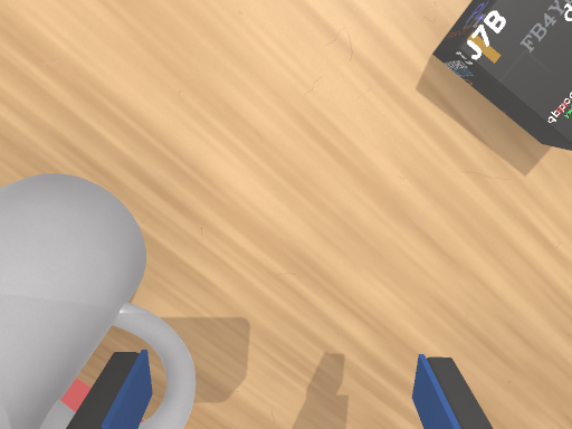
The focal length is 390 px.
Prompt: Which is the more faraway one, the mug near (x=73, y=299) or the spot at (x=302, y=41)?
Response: The spot at (x=302, y=41) is further away.

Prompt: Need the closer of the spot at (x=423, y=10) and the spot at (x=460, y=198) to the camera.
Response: Looks like the spot at (x=423, y=10).

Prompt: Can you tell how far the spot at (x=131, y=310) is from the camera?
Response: 0.147 m from the camera.

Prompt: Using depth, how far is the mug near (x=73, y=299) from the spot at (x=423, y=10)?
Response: Close to 0.146 m.

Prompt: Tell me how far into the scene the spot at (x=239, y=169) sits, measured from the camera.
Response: I'd say 0.154 m.

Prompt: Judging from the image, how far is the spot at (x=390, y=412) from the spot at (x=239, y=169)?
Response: About 0.142 m.

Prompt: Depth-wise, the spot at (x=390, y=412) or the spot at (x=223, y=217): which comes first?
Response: The nearer one is the spot at (x=223, y=217).

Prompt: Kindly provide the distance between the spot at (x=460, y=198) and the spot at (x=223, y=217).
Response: Roughly 0.097 m.

